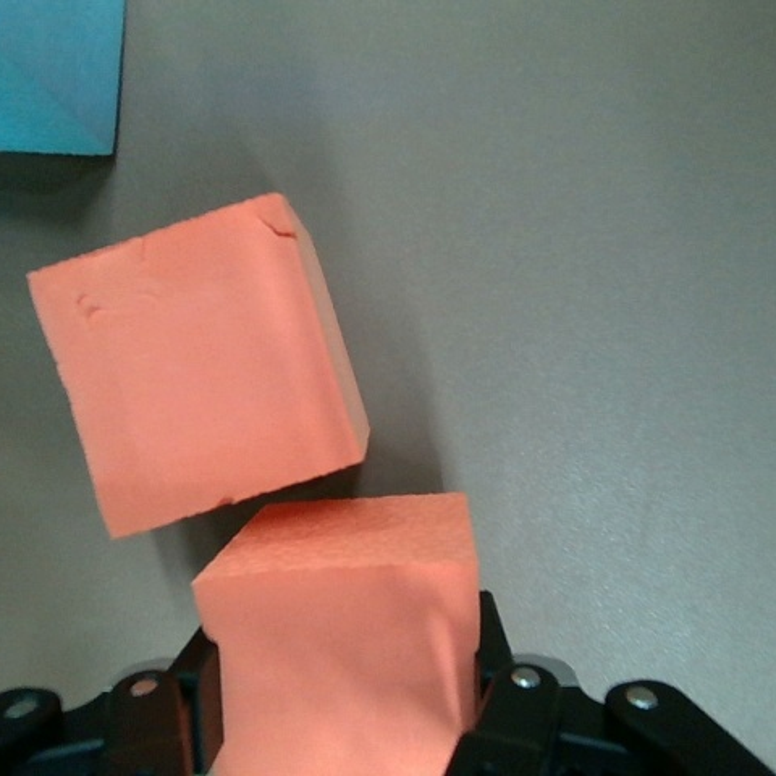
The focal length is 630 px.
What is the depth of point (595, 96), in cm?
18.9
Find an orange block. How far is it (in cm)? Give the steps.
Pixel: (194, 340)
Opposite edges: (160, 232), (245, 496)
Size in pixels = √((245 - 160)² + (496 - 232)²) = 277 px
Physical size ≈ 6.0 cm
Depth = focal length · physical size / size in pixels = 630 · 6.0 / 277 = 13.6 cm
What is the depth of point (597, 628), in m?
0.196
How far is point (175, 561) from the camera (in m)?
0.196
